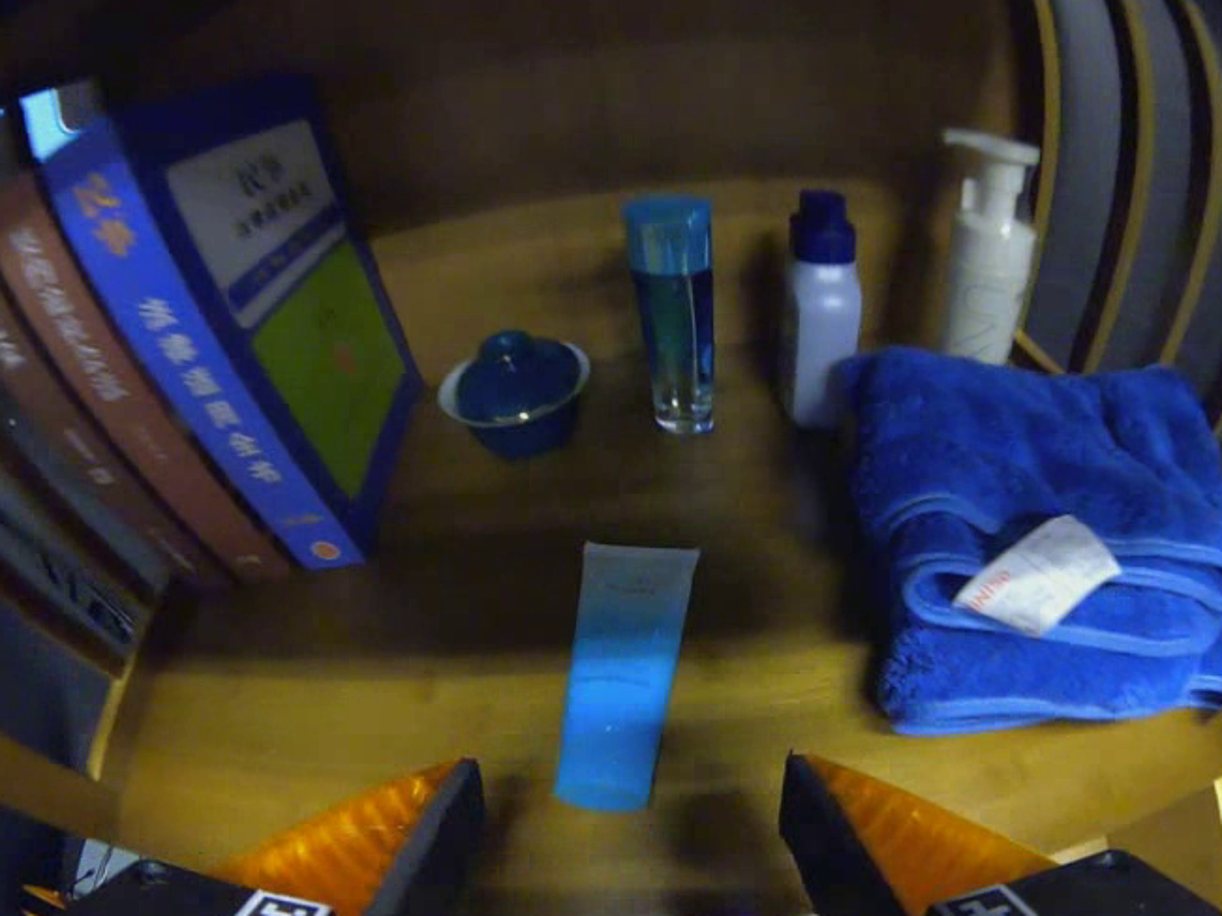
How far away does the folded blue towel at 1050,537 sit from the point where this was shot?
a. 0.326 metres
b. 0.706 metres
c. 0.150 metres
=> c
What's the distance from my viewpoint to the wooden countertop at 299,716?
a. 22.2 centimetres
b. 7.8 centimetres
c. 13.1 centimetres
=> a
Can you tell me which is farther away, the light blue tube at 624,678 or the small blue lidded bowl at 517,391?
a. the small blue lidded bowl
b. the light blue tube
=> a
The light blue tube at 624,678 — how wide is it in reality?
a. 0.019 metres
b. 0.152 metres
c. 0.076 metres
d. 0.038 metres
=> d
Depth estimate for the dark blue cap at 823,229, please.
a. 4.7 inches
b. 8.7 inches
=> b
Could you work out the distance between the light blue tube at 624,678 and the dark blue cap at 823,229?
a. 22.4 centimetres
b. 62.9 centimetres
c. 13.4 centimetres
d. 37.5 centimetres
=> a
